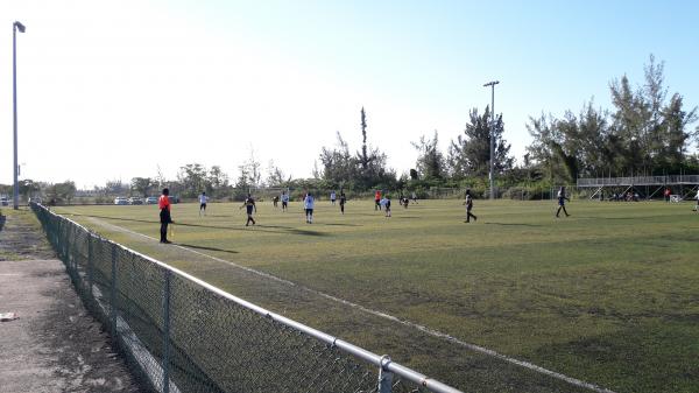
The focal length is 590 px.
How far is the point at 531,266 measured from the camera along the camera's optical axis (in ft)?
41.9

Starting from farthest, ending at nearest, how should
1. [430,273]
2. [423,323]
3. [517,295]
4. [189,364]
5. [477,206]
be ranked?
[477,206], [430,273], [517,295], [423,323], [189,364]

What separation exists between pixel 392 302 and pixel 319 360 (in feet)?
18.4

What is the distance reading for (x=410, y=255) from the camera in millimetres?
14922

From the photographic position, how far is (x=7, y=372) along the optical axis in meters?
6.12

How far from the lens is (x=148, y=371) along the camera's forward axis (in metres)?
5.77

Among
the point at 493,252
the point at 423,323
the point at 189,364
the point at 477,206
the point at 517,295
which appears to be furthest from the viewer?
the point at 477,206

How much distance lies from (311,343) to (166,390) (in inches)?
74.1

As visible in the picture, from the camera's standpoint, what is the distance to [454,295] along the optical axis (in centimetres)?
948

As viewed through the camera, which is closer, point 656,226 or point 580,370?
point 580,370

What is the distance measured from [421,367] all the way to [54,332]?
5.06m

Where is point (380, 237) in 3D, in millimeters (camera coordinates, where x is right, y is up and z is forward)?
(1074, -1418, 20578)

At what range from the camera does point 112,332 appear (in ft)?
24.5

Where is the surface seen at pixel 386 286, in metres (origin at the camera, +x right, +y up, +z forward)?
(0.65, -1.59, 10.48)

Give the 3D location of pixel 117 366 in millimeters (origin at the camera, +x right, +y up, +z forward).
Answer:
(-2504, -1833, 6375)

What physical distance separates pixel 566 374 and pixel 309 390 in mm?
3040

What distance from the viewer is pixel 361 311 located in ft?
27.3

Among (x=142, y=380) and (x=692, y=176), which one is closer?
(x=142, y=380)

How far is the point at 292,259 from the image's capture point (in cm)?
1454

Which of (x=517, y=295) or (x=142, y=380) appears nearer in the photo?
(x=142, y=380)

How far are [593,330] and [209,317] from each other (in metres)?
4.74

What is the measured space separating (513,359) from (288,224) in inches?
905

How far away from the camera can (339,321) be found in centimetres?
775
